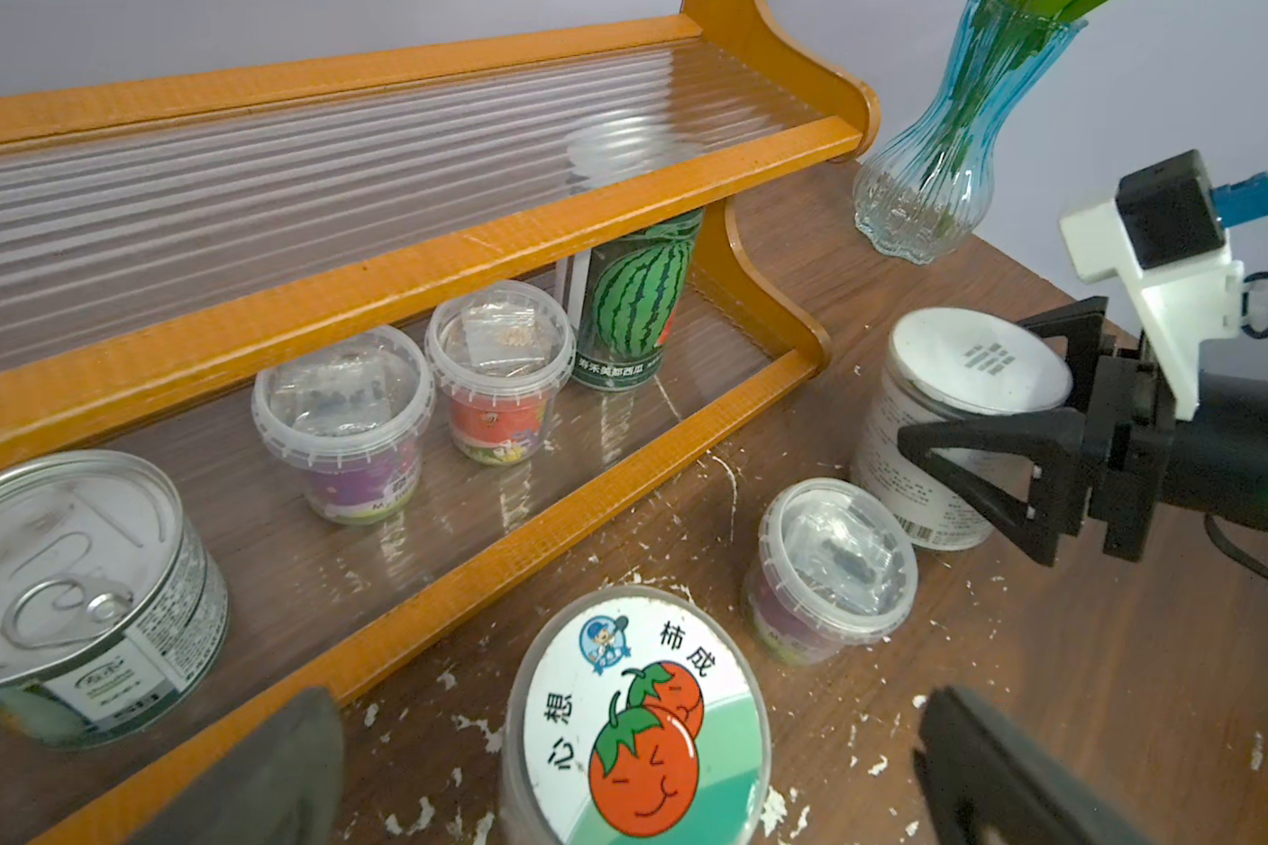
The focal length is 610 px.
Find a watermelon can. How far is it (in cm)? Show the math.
Pixel: (635, 299)
Endpoints: (588, 281), (675, 306)
Span in pixels = sqrt((675 - 588)^2 + (306 - 281)^2) = 91 px
Physical span: about 5.0 cm
Distance from the camera = focal length * physical span / span in pixels = 610 * 5.0 / 91 = 33.5 cm
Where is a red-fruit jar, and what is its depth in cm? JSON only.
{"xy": [642, 763], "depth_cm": 18.1}
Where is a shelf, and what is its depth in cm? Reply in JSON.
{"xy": [500, 243], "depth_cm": 20.7}
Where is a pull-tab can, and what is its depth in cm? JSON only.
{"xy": [42, 581], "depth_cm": 18.8}
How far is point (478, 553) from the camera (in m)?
0.296
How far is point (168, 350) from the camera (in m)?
0.153
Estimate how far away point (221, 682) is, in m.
0.244
